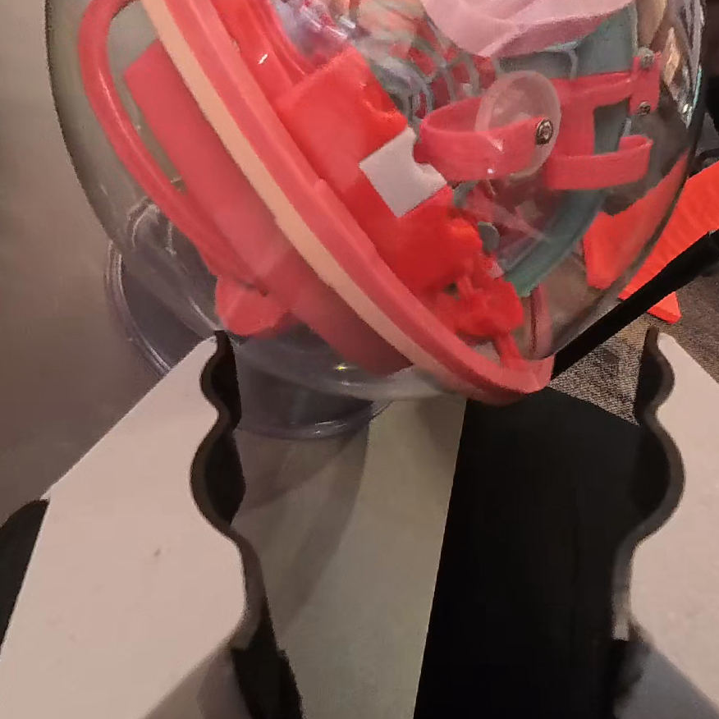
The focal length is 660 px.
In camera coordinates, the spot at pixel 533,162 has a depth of 106 mm.
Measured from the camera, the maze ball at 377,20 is 101 mm away.
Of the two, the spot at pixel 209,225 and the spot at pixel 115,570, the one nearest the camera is the spot at pixel 115,570.
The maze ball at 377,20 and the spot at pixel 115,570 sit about 83 mm from each other.
